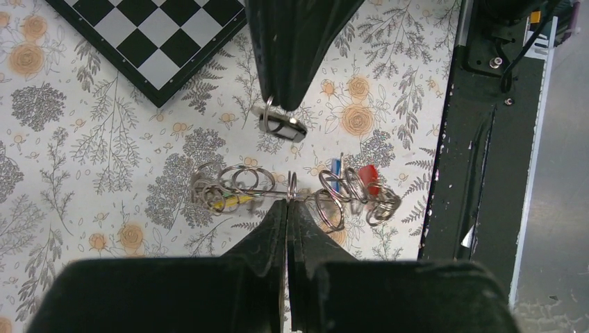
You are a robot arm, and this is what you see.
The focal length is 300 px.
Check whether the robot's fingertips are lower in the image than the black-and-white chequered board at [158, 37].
Yes.
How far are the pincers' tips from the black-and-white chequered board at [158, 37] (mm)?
Roughly 311 mm.
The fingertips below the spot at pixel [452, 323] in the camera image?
No.
